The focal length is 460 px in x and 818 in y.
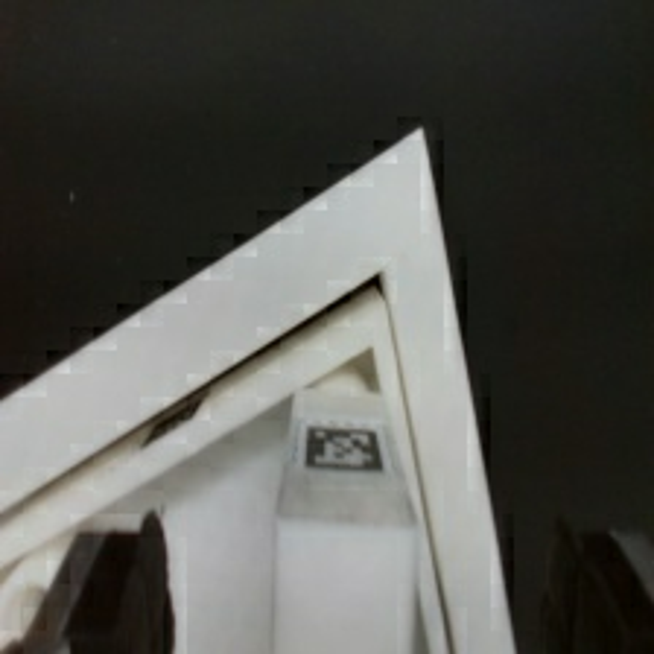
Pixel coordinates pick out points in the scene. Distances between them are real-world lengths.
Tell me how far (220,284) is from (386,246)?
0.06 m

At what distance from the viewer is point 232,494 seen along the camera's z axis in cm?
18.9

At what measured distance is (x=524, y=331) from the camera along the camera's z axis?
0.19m

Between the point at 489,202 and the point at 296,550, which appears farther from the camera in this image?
the point at 489,202

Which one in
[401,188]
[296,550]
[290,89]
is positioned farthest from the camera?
[290,89]

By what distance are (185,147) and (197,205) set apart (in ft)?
0.04

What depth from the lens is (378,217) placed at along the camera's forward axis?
155 mm

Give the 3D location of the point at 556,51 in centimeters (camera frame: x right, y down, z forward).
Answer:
(8.6, -5.8, 17.7)

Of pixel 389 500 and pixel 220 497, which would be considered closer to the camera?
pixel 389 500

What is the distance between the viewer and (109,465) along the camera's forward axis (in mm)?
162

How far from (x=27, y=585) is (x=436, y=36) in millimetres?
192

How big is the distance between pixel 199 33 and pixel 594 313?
16.7 cm

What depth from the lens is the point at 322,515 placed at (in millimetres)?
103

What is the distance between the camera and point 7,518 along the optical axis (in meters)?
0.16

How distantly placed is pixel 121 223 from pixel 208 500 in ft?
0.23

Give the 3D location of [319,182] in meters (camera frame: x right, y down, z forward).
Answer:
(-0.005, -0.031, 0.181)

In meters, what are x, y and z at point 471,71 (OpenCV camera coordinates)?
(0.054, -0.054, 0.178)

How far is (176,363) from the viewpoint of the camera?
15.9 cm

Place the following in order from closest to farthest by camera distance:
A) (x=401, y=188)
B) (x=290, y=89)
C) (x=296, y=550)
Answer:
(x=296, y=550) < (x=401, y=188) < (x=290, y=89)

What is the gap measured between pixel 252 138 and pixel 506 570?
14.5 cm

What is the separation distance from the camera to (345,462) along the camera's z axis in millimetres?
123

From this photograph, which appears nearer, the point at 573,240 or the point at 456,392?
the point at 456,392

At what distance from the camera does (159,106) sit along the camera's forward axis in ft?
0.58
